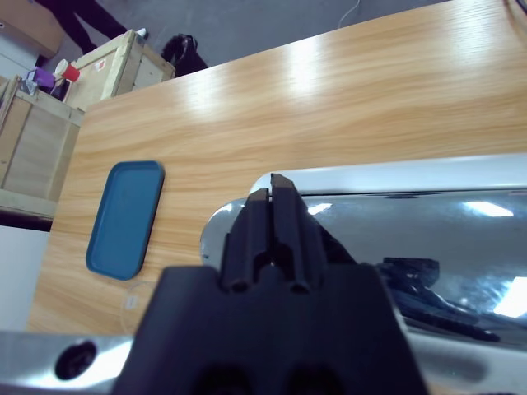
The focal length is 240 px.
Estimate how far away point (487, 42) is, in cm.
28.1
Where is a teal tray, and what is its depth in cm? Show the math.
Position in the image: (128, 216)
Edge pixels: (109, 276), (139, 161)
Size in the image = √((139 - 109)² + (276 - 161)²) = 119 px
Real size ≈ 22.9 cm
Distance from the camera = focal length · real size / size in the image = 240 · 22.9 / 119 = 46.2 cm
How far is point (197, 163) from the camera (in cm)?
43.1
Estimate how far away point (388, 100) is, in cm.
31.7
